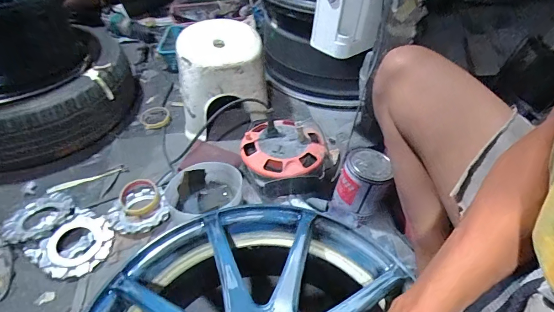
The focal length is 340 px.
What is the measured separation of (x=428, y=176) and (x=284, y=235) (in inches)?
8.93

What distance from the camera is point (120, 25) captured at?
130.3 cm

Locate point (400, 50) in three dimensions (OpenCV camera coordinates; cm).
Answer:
(18.0, -15.5, 49.6)

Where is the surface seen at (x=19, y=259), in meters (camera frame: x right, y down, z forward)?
(-0.502, 0.201, 0.663)

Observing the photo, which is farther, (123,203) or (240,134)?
(240,134)

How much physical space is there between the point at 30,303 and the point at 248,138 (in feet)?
1.728

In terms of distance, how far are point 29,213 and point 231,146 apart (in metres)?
0.479

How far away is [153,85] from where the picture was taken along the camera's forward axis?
107.5cm

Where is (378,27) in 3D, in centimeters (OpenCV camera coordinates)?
(20.6, -26.0, 68.9)

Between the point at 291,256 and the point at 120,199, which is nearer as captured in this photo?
the point at 291,256

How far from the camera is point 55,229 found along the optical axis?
687mm

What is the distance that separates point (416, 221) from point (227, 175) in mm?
410

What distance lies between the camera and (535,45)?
2.214 feet

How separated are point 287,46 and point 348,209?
0.535 metres

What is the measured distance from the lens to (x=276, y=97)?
1.072m

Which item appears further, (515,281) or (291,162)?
(291,162)

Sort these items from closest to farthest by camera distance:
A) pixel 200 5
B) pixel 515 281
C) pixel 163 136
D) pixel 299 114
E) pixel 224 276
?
pixel 515 281 < pixel 224 276 < pixel 163 136 < pixel 299 114 < pixel 200 5

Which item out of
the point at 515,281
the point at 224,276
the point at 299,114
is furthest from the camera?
the point at 299,114

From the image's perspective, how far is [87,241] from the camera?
27.27 inches

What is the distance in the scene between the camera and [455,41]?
4.320 feet

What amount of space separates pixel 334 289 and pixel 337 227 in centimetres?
19.6

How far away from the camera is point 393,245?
72.7cm

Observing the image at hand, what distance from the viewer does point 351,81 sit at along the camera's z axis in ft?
3.303
